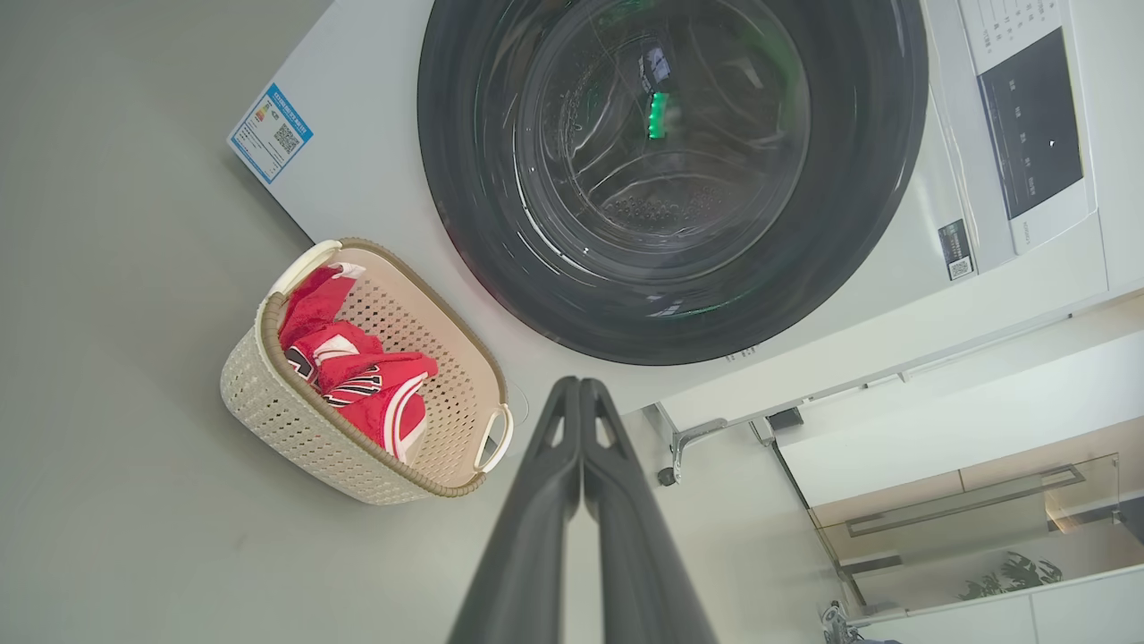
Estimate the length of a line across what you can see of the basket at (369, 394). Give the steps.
Real span ≈ 24.3 cm
Endpoints: (310, 473), (442, 299)
Span in the image = sqrt((442 - 310)^2 + (473 - 299)^2) = 218 px
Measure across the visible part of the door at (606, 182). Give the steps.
Real span ≈ 48.8 cm
Endpoints: (428, 182), (907, 182)
Span in the image = 907 - 428 = 479 px
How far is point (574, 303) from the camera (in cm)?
52.7
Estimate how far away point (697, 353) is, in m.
0.52
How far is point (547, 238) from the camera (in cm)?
51.9
